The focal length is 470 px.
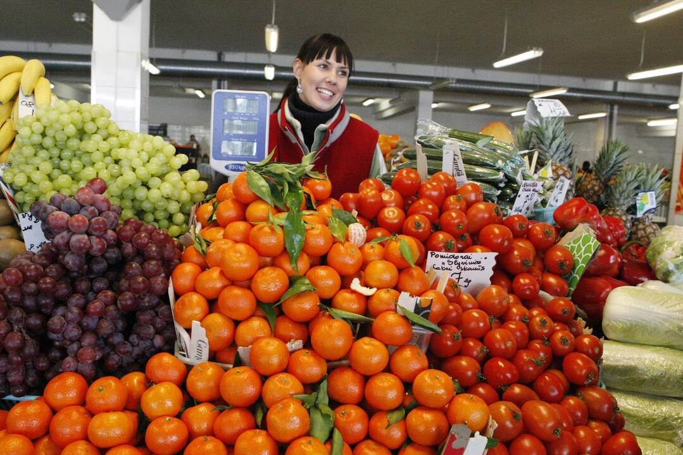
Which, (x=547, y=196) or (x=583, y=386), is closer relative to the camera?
(x=583, y=386)

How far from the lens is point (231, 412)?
3.34ft

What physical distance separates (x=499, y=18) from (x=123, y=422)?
9514 millimetres

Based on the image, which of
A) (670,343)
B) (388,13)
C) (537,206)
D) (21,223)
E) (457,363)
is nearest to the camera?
(457,363)

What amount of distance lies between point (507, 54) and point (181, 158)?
11439mm

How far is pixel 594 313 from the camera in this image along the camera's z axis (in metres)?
1.93

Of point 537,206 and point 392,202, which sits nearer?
point 392,202

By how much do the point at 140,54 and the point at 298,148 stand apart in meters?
2.50

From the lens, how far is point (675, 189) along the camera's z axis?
5344 millimetres

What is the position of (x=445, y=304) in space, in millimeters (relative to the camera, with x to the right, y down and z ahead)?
(264, 194, 1176)

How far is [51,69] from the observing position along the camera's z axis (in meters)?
10.1

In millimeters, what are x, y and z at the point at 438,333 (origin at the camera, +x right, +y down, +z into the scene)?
(257, 281, 1224)

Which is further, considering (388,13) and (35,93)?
(388,13)

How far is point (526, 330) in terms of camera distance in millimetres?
1337

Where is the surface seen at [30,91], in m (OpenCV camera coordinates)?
(-1.40, -0.61, 2.09)

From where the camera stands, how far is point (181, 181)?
1.68 metres

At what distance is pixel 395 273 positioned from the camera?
1.21 metres

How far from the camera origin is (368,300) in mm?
1191

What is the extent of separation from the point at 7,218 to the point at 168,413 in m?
1.17

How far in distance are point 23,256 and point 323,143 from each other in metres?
1.61

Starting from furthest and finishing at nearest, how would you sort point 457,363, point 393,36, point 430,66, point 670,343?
point 430,66, point 393,36, point 670,343, point 457,363

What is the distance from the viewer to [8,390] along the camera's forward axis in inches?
44.0

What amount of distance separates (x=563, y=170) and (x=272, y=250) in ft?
8.42
